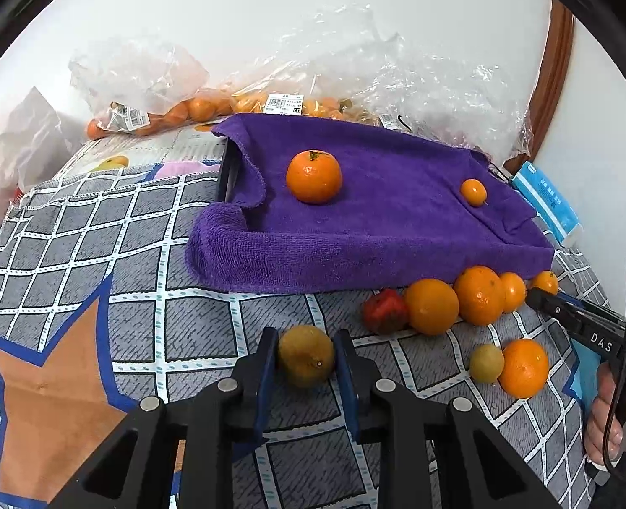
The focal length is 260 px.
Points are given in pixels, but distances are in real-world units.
[INFO] line length pixel (352,212) to pixel (468,206): 0.159 meters
[INFO] pixel (242,163) distance to camera: 0.187 meters
[INFO] pixel (192,211)/pixel (352,212) farther from lens: pixel (352,212)
